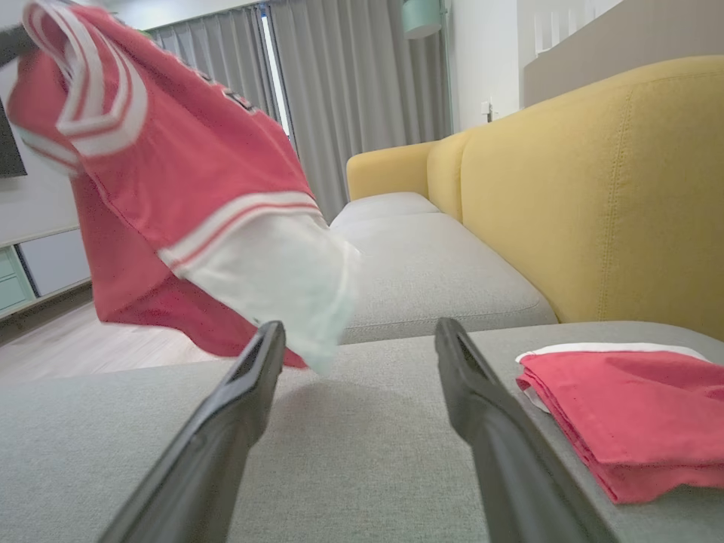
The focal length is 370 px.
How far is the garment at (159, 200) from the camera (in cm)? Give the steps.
Real size ≈ 26.2 cm
Opposite edges: (8, 104), (347, 320)
Apparent size = √((347 − 8)² + (320 − 104)²) = 402 px
Distance = focal length × real size / apparent size = 370 × 26.2 / 402 = 24.1 cm
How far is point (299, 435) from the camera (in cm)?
31.5
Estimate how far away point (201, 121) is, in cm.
25.6
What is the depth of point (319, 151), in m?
3.59
